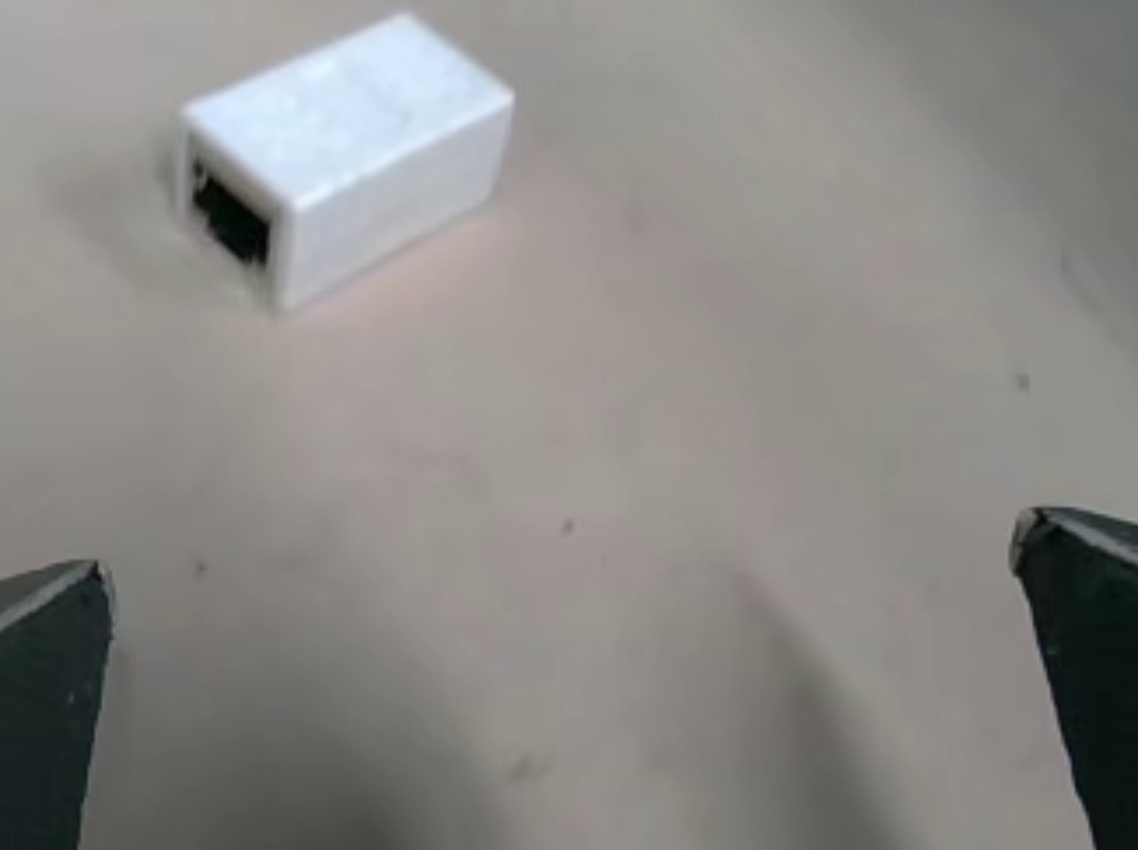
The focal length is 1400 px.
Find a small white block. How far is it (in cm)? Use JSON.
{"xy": [316, 166], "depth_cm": 14.8}
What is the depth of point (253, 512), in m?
0.136
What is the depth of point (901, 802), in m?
0.128
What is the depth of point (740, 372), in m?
0.161
